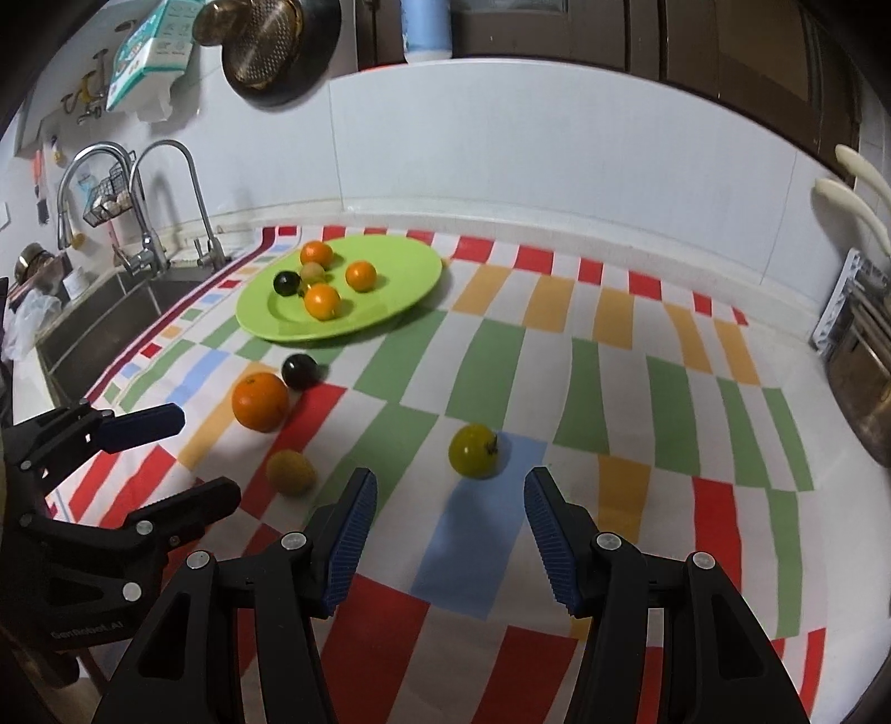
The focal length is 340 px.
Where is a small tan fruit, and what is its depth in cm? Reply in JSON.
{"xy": [290, 471], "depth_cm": 16.4}
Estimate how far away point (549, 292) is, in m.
0.328
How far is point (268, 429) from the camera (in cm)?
20.3
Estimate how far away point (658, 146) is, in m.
0.250
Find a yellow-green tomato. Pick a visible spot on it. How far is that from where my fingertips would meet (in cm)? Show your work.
Where the fingertips would meet: at (453, 478), depth ≈ 12.9 cm
Yellow-green tomato: at (474, 450), depth ≈ 17.1 cm
Ahead = object depth − fingertip depth = 17.1 − 12.9 = 4.2 cm
Right of the fingertips ≈ 1.1 cm
Down from the fingertips ≈ -0.3 cm
Distance = √(ahead² + right² + down²) = √(4.2² + 1.1² + (-0.3)²) = 4.4 cm
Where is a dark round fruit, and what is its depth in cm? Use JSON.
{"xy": [299, 371], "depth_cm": 22.5}
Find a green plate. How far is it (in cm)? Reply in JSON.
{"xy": [406, 284], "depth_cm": 32.1}
